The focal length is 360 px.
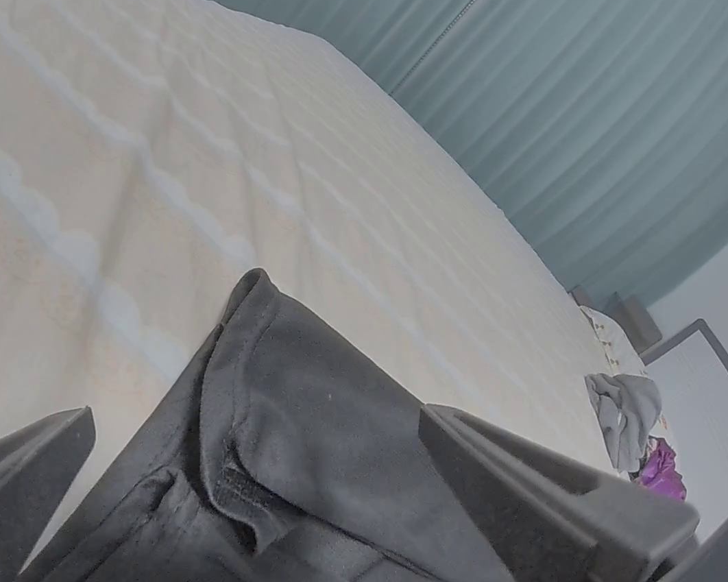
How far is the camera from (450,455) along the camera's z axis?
0.092m

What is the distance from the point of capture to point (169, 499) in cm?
9.5

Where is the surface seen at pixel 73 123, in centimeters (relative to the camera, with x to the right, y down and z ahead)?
(-15.3, -9.0, 13.4)

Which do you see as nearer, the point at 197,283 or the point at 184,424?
the point at 184,424

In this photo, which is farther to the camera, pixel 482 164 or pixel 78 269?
pixel 482 164

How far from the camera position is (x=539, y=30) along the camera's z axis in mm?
1205

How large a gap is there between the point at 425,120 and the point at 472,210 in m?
0.859

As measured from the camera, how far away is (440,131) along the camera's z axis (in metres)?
1.495

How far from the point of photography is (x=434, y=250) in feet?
1.405

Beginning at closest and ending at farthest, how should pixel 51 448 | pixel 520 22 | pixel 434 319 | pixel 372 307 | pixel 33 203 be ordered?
pixel 51 448 → pixel 33 203 → pixel 372 307 → pixel 434 319 → pixel 520 22

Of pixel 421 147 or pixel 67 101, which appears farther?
pixel 421 147

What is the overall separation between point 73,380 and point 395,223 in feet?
1.105

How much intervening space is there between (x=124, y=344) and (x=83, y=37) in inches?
10.03

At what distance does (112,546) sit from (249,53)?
0.532 metres

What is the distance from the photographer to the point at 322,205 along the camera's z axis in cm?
28.7

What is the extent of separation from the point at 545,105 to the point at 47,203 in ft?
5.639

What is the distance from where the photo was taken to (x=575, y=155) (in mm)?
1454

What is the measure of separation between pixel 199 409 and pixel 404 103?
160.0 centimetres

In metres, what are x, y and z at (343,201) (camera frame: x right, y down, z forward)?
(-0.017, -0.081, 0.321)

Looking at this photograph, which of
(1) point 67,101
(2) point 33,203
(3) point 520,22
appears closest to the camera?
(2) point 33,203

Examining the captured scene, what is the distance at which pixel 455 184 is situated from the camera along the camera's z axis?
86.4 cm

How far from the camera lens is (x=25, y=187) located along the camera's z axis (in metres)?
0.100

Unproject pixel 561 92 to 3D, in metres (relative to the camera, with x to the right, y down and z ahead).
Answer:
(0.873, -0.775, 1.327)
